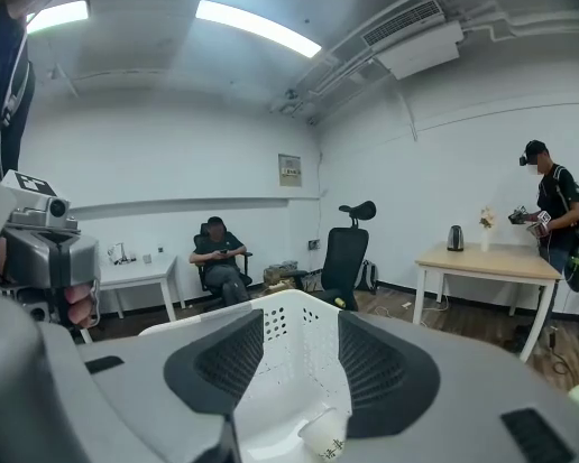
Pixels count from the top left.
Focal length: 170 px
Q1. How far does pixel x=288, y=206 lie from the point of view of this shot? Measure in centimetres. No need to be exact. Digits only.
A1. 306

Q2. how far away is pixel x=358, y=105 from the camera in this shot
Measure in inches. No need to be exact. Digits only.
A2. 92

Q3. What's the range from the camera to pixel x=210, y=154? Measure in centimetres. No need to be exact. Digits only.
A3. 227

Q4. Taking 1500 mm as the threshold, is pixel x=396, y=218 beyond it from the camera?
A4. Yes.

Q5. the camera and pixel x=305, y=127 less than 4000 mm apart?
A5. Yes.

